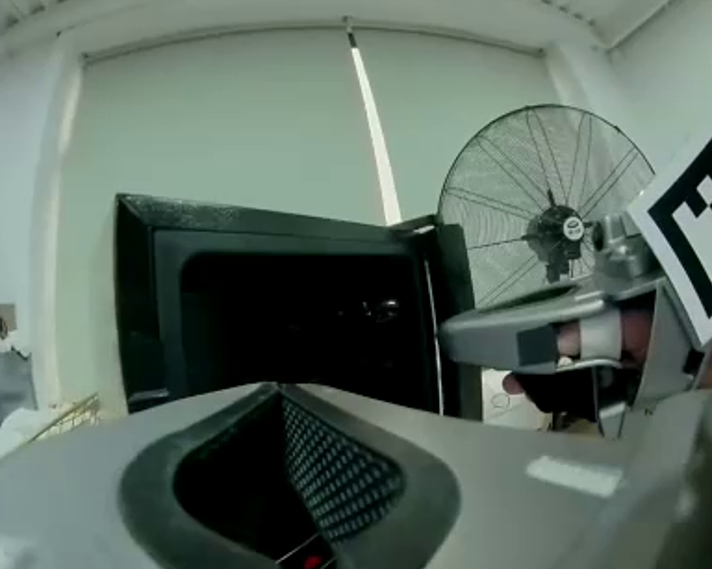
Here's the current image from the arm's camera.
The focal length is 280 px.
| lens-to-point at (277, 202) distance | 1219 mm |
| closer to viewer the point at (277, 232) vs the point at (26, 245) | the point at (277, 232) |
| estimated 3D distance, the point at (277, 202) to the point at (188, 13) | 1295 mm |
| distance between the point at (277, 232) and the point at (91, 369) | 1447 mm |
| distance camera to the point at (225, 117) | 1140 mm |
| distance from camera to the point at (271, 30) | 1217 mm |
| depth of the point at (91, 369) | 928 mm |
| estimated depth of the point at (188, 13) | 948 mm |
